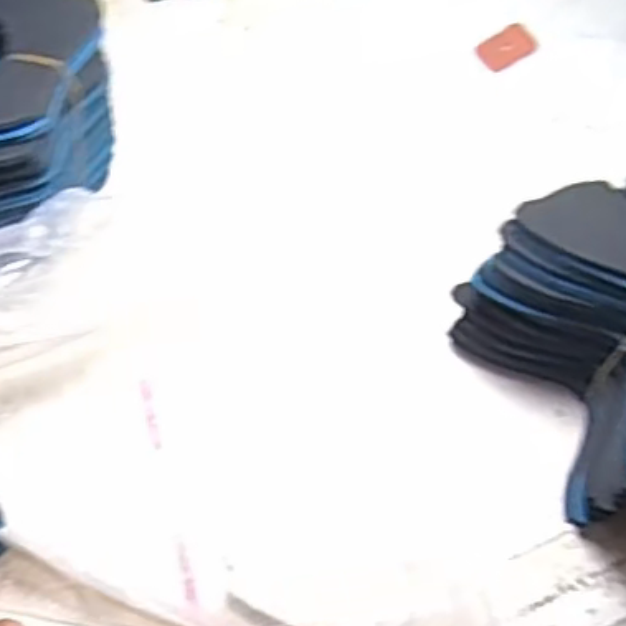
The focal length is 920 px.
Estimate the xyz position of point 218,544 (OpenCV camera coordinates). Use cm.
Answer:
(-5.9, 14.5, 56.6)

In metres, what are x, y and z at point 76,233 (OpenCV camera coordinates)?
(-0.154, -0.051, 0.592)

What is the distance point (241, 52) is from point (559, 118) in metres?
0.25

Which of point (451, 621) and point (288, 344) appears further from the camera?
point (288, 344)

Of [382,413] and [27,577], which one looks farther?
[382,413]

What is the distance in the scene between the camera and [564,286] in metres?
0.52

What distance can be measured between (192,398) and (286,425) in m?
0.07

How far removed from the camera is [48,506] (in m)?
0.54

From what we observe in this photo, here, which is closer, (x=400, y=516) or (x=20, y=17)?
(x=20, y=17)

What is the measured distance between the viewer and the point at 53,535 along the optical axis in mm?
535

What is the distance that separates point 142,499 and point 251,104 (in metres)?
0.33

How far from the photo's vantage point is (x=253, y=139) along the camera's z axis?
2.342ft

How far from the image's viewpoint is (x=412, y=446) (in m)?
0.62

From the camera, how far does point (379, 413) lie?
0.63 m

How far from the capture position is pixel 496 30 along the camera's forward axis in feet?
2.51

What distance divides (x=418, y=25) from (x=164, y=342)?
0.34 m

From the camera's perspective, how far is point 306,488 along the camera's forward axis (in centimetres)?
60.1

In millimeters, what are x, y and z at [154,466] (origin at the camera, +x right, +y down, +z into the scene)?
(-103, 99, 582)

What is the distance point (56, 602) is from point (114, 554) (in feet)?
0.15

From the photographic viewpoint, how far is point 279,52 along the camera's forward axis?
0.75 metres

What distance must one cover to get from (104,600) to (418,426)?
23.4 cm
